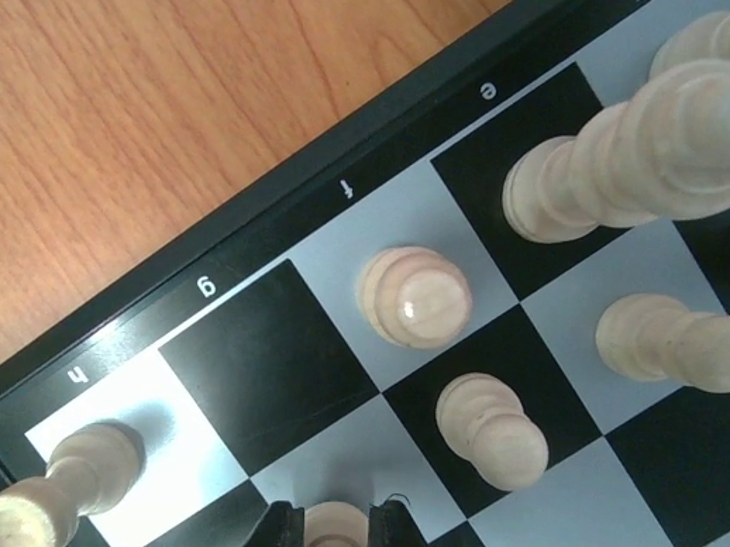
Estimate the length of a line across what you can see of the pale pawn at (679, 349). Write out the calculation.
True span ≈ 1.2 cm
Edges: (675, 378), (687, 308)
Apparent span = sqrt((687 - 675)^2 + (378 - 308)^2) = 71 px
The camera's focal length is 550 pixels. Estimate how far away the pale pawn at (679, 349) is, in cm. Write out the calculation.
Depth = focal length * true span / apparent span = 550 * 1.2 / 71 = 9.3 cm
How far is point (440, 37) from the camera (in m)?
0.115
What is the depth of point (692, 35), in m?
0.090
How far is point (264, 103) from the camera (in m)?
0.117
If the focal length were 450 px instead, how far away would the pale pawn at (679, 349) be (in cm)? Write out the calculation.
Depth = focal length * true span / apparent span = 450 * 1.2 / 71 = 7.6 cm
